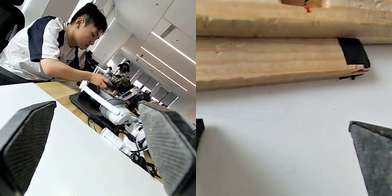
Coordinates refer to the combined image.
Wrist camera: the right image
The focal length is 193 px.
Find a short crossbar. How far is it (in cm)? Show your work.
Location: (244, 64)
Edges: (246, 38), (249, 85)
Size in the image = √((249 - 246)² + (85 - 38)²) = 47 px
Real size ≈ 2.6 cm
Distance from the camera = focal length · real size / size in the image = 193 · 2.6 / 47 = 10.7 cm
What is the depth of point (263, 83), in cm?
11.3
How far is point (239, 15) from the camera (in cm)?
9.7
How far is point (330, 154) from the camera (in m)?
0.111
